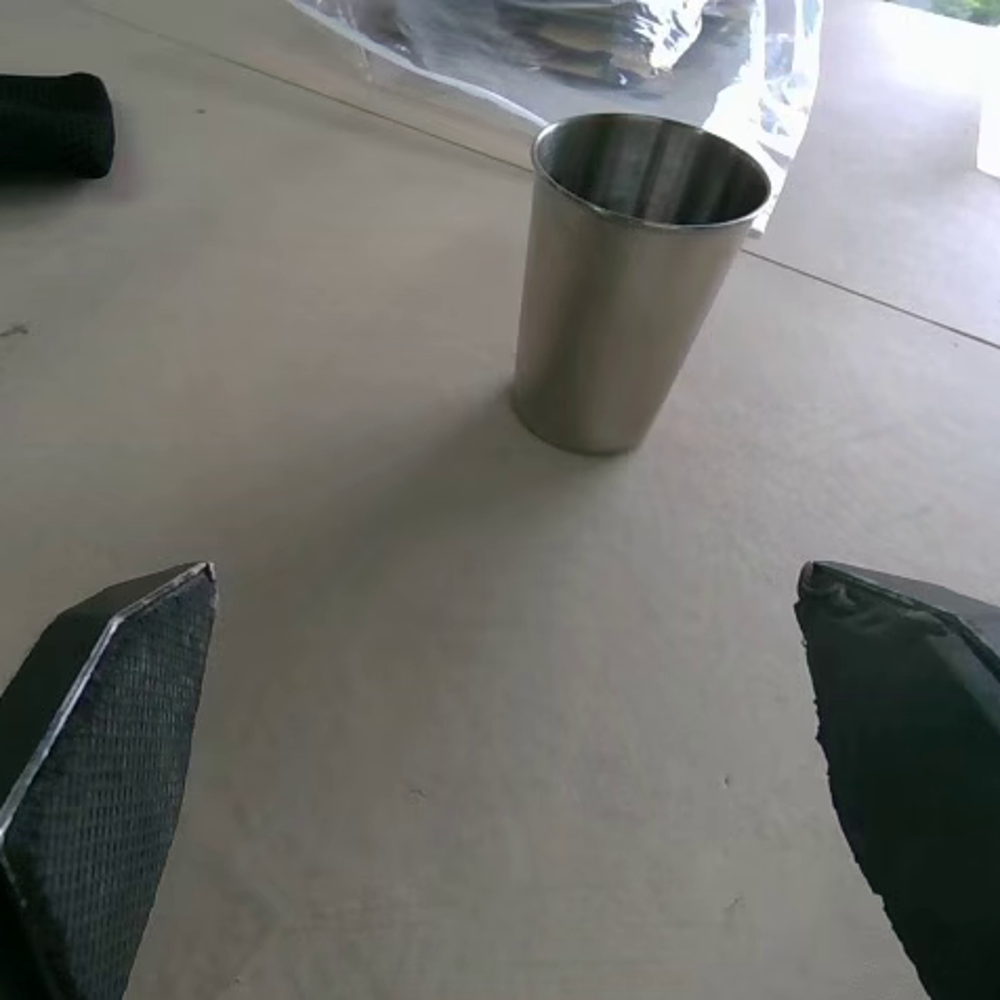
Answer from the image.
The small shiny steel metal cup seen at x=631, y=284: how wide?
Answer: 2.0 inches
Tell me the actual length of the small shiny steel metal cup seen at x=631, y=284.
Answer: 3.5 inches
